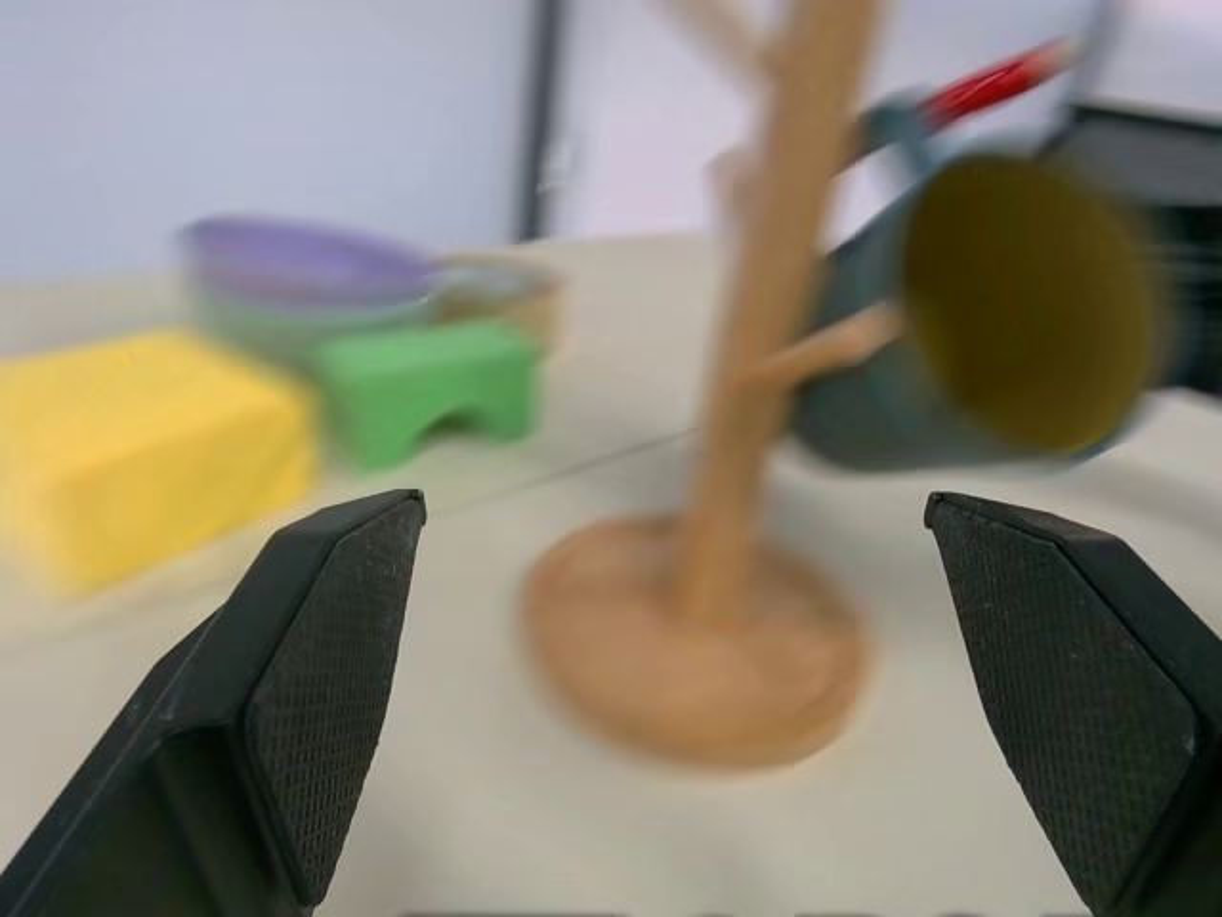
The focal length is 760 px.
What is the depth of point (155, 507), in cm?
28.3
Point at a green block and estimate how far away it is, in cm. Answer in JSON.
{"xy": [392, 383], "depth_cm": 35.0}
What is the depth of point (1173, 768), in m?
0.061
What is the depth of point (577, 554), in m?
0.300
